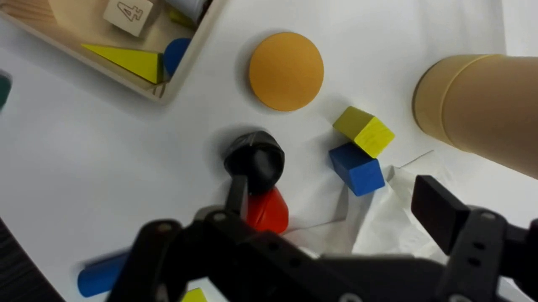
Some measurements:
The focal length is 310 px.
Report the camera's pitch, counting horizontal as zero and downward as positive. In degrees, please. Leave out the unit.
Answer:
70
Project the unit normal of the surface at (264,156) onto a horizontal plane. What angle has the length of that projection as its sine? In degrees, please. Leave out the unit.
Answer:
15
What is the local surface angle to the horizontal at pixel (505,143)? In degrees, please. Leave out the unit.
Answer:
89
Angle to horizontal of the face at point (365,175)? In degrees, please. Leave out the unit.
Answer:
6
